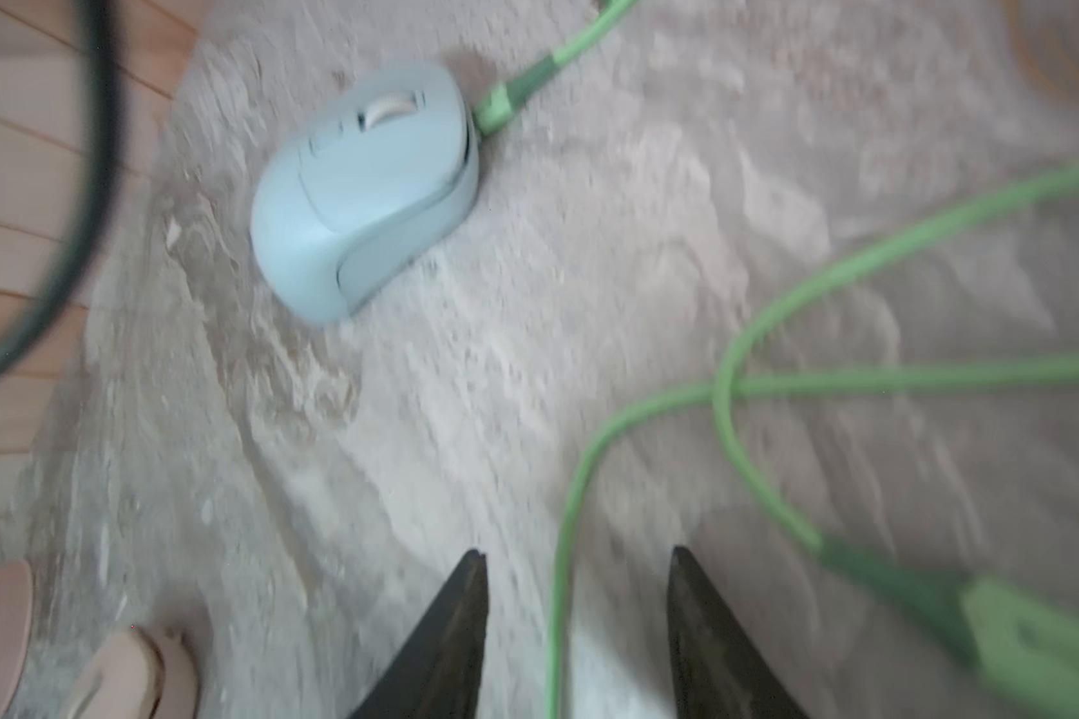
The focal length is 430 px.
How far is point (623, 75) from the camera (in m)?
0.128
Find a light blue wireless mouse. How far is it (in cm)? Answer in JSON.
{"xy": [367, 189], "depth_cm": 13.1}
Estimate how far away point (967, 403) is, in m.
0.079
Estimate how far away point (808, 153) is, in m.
0.100
